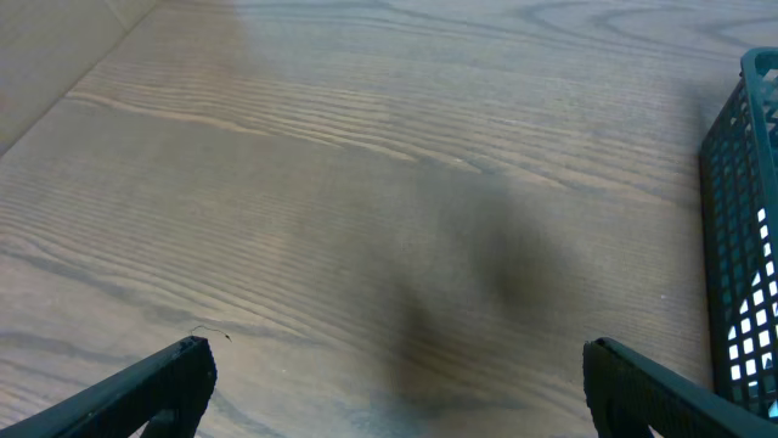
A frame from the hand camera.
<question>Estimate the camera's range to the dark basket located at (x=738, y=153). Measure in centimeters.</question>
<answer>About 27.9 cm.</answer>
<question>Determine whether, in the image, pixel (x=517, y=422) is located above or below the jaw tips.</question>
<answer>In the image, pixel (x=517, y=422) is below the jaw tips.</answer>
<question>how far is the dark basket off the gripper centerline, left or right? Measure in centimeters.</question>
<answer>It comes to 24.8 cm to the right.</answer>
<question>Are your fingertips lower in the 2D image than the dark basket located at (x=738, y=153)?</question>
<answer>Yes.</answer>
